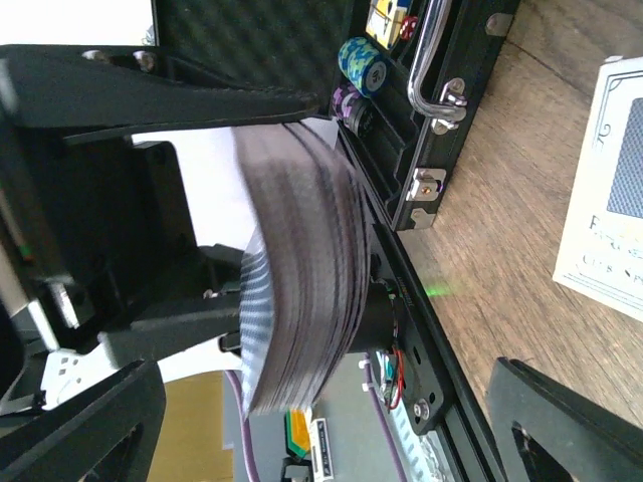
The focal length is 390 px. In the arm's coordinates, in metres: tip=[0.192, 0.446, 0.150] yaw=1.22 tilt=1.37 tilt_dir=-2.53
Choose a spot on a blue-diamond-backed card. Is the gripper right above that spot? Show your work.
Blue-diamond-backed card: pixel (599, 263)
Going straight down, the gripper lands at: (325, 382)
Offset right in the image ≈ -0.024 m, after correcting for the viewing angle (in raw pixels, the point is right of the landing spot)
Offset up in the image ≈ 0.034 m
Image right, in the arm's axes = (cos(yaw), sin(yaw)) = (cos(1.22), sin(1.22)) = (0.344, 0.939)
Image up, in the arm's axes = (-sin(yaw), cos(yaw)) = (-0.939, 0.344)
Move = offset right × image right + offset up × image up = -0.024 × (0.344, 0.939) + 0.034 × (-0.939, 0.344) = (-0.040, -0.011) m
New position = tip + move = (0.192, 0.446) + (-0.040, -0.011) = (0.152, 0.435) m
Distance to move = √((-0.040)² + (-0.011)²) = 0.041 m
Lined up (within 0.02 m)? 0.041 ≥ 0.02, so no
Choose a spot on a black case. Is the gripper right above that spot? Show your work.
Black case: pixel (271, 42)
Going straight down, the gripper lands at: (325, 382)
Offset right in the image ≈ -0.289 m
Offset up in the image ≈ 0.298 m
Image right, in the arm's axes = (cos(yaw), sin(yaw)) = (cos(1.22), sin(1.22)) = (0.344, 0.939)
Image up, in the arm's axes = (-sin(yaw), cos(yaw)) = (-0.939, 0.344)
Move = offset right × image right + offset up × image up = -0.289 × (0.344, 0.939) + 0.298 × (-0.939, 0.344) = (-0.379, -0.169) m
New position = tip + move = (0.192, 0.446) + (-0.379, -0.169) = (-0.187, 0.277) m
Distance to move = √((-0.379)² + (-0.169)²) = 0.415 m
Lined up (within 0.02 m)? 0.415 ≥ 0.02, so no
